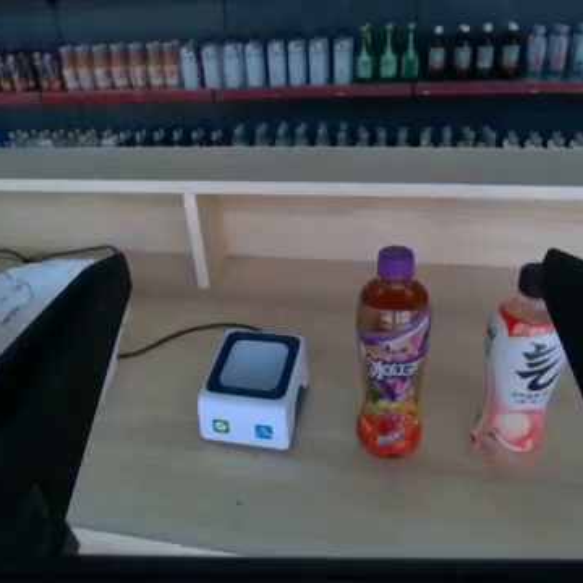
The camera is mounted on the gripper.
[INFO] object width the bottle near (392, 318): 0.051 m
